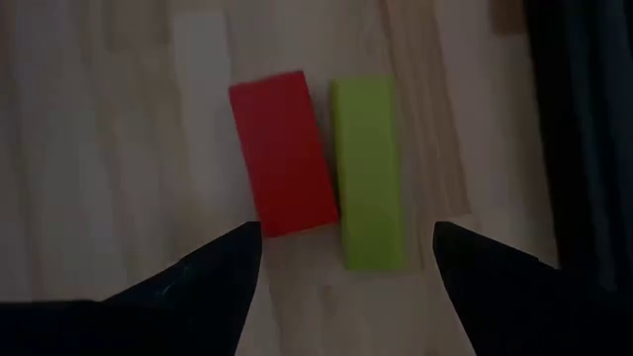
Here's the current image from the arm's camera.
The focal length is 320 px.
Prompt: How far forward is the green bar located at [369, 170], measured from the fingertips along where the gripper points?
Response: 0.9 inches

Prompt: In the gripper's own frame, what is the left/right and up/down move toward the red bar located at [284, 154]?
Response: left: 0.9 inches; up: 0.9 inches

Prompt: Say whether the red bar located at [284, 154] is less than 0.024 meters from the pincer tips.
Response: no

